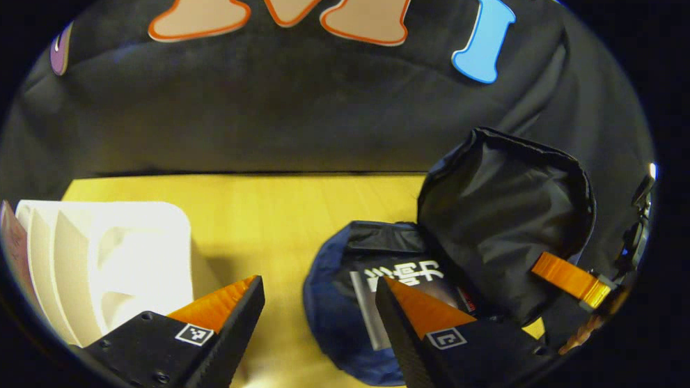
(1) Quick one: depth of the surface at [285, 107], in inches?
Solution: 12.5
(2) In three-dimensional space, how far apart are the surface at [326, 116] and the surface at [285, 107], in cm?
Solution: 7.6
